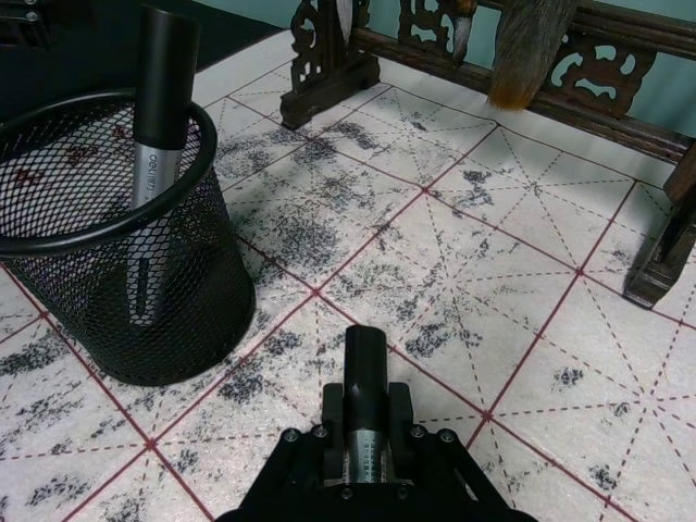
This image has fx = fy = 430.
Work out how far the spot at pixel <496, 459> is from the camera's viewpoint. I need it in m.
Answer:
0.167 meters
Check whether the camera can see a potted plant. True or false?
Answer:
False
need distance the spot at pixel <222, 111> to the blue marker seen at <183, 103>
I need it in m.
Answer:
Not in the image
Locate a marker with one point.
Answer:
<367, 383>
